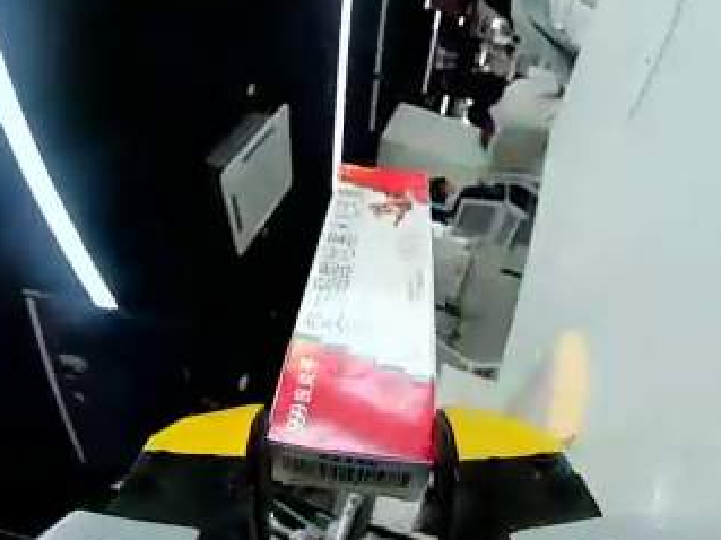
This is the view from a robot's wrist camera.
(1) How far should the jaws open to grab the red-and-white box? No need to be exact.
Solution: 39 millimetres
